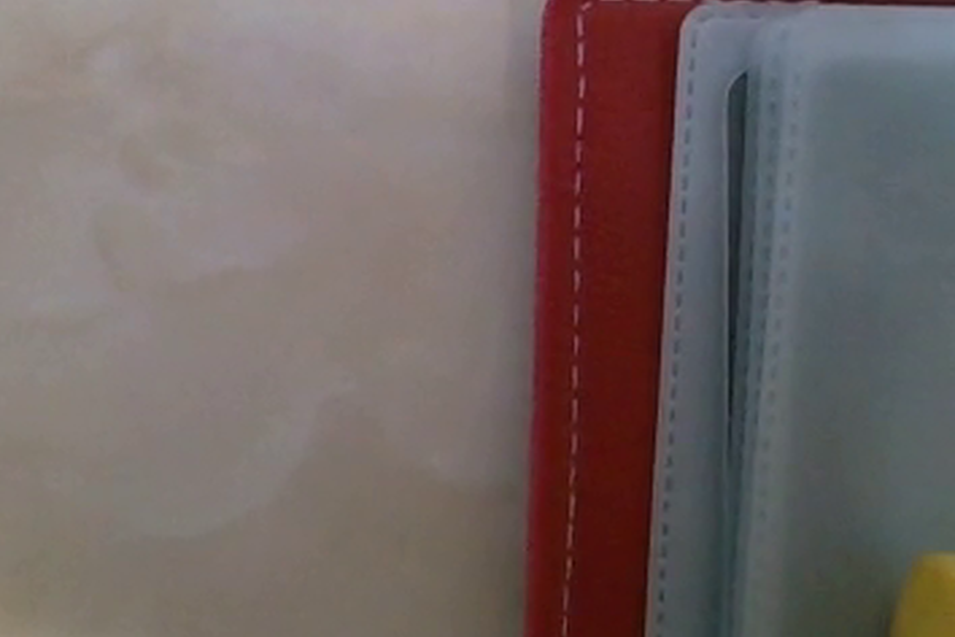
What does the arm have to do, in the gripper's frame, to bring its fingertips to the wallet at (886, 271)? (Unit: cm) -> 4.4 cm to the right, then 2.8 cm up, then 0.9 cm forward
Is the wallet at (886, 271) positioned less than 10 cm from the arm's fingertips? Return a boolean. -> true
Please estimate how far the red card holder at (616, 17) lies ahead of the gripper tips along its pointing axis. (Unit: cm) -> about 2.5 cm
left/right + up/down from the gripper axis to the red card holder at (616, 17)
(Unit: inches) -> 0.9 in to the right, then 1.8 in up
